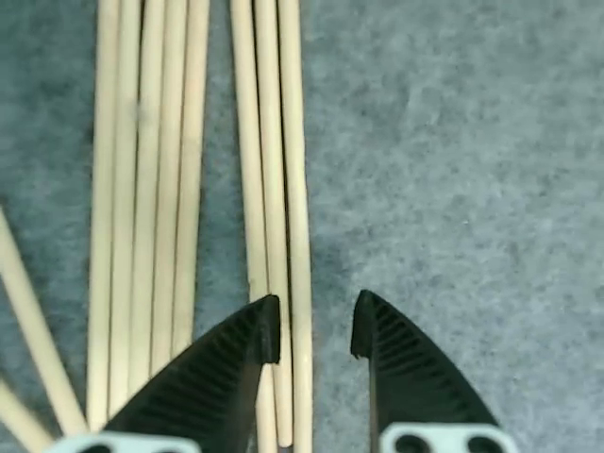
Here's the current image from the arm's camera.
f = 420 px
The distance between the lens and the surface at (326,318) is 12.9 centimeters.
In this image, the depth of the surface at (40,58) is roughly 11.7 centimeters.
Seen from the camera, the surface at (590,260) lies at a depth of 13.8 centimeters.
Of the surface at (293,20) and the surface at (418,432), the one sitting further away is the surface at (293,20).
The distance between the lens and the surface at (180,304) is 12.2 centimeters.
